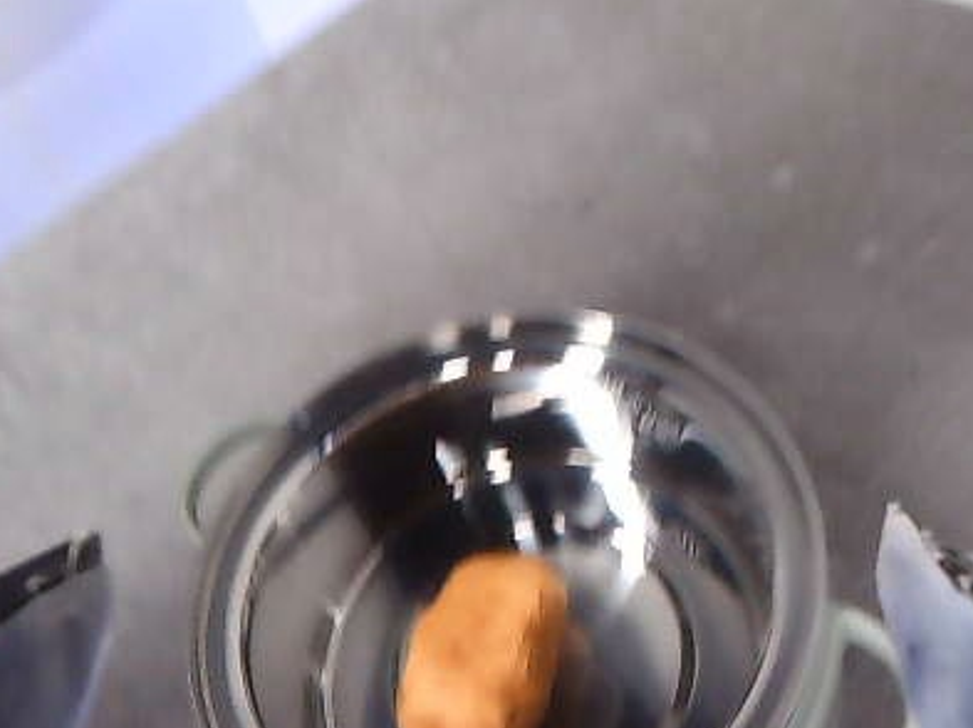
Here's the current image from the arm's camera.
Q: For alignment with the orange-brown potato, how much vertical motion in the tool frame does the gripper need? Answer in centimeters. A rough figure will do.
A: 19cm down.
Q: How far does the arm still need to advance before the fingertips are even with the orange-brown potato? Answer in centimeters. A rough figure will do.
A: 24cm.
